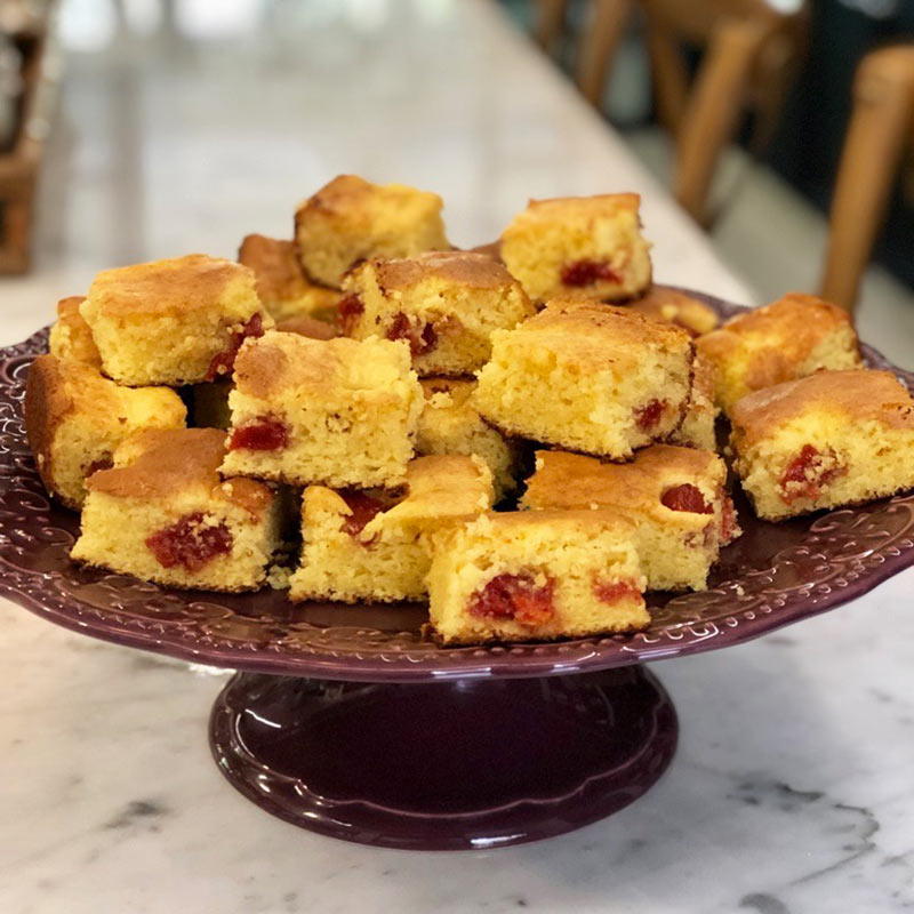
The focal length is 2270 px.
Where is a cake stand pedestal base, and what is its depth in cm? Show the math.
Pixel: (443, 755)
Opposite edges: (217, 755), (673, 752)
Size in the image = √((673 - 217)² + (755 - 752)²) = 456 px
Physical size ≈ 13.7 cm
Distance = focal length · physical size / size in the image = 2270 · 13.7 / 456 = 68.2 cm
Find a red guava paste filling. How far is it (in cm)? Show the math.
Pixel: (190, 543)
Opposite edges: (150, 550), (231, 536)
Size in the image = √((231 - 150)² + (550 - 536)²) = 82 px
Physical size ≈ 2.3 cm
Distance = focal length · physical size / size in the image = 2270 · 2.3 / 82 = 63.7 cm
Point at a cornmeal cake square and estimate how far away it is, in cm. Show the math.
Pixel: (588, 379)
Opposite edges: (479, 379), (689, 377)
Size in the image = √((689 - 479)² + (379 - 377)²) = 210 px
Physical size ≈ 6.1 cm
Distance = focal length · physical size / size in the image = 2270 · 6.1 / 210 = 65.9 cm
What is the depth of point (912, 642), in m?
0.767
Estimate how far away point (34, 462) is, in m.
0.675
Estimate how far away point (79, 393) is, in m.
0.664
